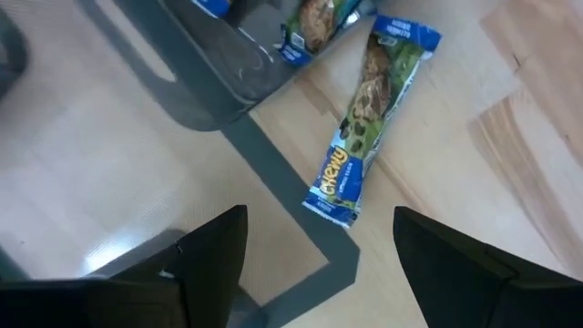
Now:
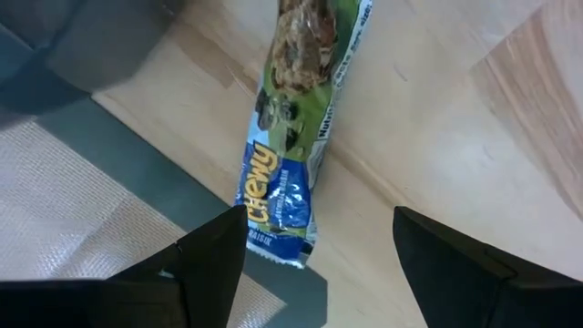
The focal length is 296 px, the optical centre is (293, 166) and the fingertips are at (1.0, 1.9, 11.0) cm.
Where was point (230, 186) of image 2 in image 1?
[311, 173]
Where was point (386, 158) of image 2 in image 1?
[409, 169]
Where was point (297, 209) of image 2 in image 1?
[353, 188]
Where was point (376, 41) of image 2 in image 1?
[411, 101]
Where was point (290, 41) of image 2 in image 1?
[366, 95]
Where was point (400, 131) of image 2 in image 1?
[420, 154]
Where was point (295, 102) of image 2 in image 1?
[363, 126]
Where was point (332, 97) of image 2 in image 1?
[383, 127]
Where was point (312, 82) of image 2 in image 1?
[374, 117]
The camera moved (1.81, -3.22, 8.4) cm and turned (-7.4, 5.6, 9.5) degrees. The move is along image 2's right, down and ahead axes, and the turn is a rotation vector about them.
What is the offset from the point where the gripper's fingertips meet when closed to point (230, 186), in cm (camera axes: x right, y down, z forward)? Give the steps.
In image 1: (311, 173)
Lens distortion: small
Corrected for the turn = (311, 173) rotated by (7.4, -5.6, -9.5) degrees = (280, 134)
Shift in y = 134 - 186 = -52 px
Pixels from centre = 134 - 166 = -32 px
Depth = (focal length × move down - pixels from centre × move ahead) / shift = (296 × (-3.22) - (-32) × 8.4) / (-52) = (-953.12 - (-268.8)) / (-52) = -684.32 / (-52) = 13.2 cm
Right of the camera = (x - centre x) × depth / focal length = (230 - 293) × 13.2 / 296 = -2.8 cm
Down from the camera = (y - centre y) × depth / focal length = (186 - 166) × 13.2 / 296 = 0.9 cm
Offset = (right, down, depth) - fingertips = (-2.8, 0.9, 13.2) - (1.0, 1.9, 11.0) = (-3.8, -1.0, 2.2) cm
If I closed now, would that point be between the fingertips? no
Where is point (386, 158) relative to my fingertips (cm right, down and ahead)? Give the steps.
In image 1: (409, 169)
Lens distortion: small
Corrected for the turn = (409, 169) rotated by (7.4, -5.6, -9.5) degrees = (374, 115)
Shift in y = 115 - 158 = -43 px
Pixels from centre = 115 - 166 = -51 px
Depth = (focal length × move down - pixels from centre × move ahead) / shift = (296 × (-3.22) - (-51) × 8.4) / (-43) = (-953.12 - (-428.4)) / (-43) = -524.72 / (-43) = 12.2 cm
Right of the camera = (x - centre x) × depth / focal length = (386 - 293) × 12.2 / 296 = 3.8 cm
Down from the camera = (y - centre y) × depth / focal length = (158 - 166) × 12.2 / 296 = -0.3 cm
Offset = (right, down, depth) - fingertips = (3.8, -0.3, 12.2) - (1.0, 1.9, 11.0) = (2.8, -2.2, 1.2) cm
If I closed now, would that point be between the fingertips? no
